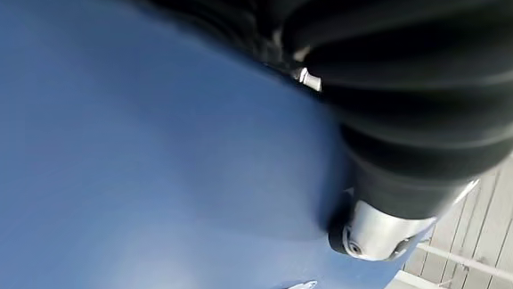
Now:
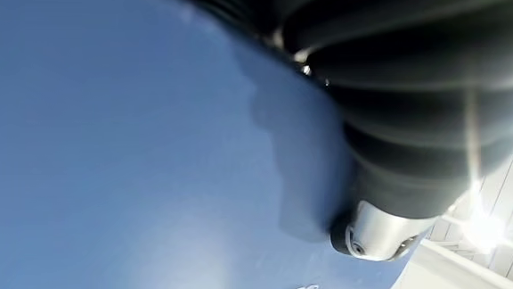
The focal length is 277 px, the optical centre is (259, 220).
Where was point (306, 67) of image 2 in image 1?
moved
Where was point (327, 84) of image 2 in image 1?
moved
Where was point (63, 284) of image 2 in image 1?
out of view
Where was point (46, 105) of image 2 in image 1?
out of view
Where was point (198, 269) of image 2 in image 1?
out of view
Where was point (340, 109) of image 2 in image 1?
on the gripper
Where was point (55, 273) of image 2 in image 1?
out of view
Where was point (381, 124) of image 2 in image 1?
on the gripper
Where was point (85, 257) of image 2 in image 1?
out of view
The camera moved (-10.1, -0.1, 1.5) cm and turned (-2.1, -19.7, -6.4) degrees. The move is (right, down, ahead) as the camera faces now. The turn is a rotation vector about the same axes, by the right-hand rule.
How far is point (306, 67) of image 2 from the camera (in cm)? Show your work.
Match in image 1: it moved, so can't triangulate
Depth by eye ≈ 7.2 cm
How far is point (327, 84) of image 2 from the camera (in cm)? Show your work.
Match in image 1: it moved, so can't triangulate
Depth by eye ≈ 7.5 cm
